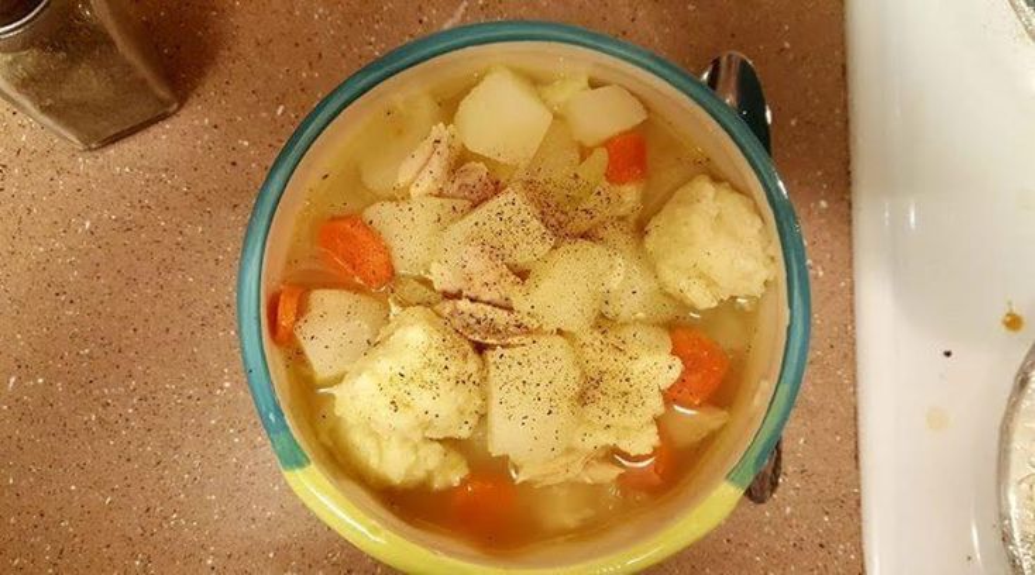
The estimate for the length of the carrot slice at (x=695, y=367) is 2cm.
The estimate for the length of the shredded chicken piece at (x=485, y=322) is 3cm.
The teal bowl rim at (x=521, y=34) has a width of 16cm.
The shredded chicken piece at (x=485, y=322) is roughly 1cm across.
